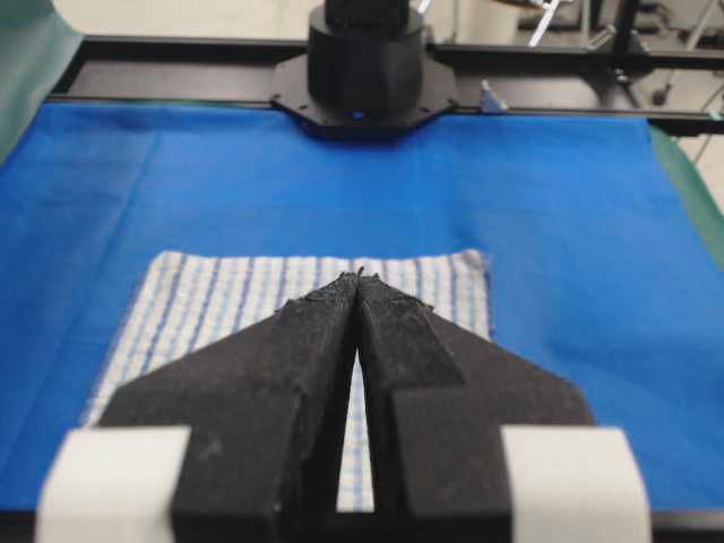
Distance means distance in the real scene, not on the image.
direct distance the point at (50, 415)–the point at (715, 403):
0.084 m
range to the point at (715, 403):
0.090 m
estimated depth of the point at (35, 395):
0.093 m
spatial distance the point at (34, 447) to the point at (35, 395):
0.007 m
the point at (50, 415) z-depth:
0.092 m
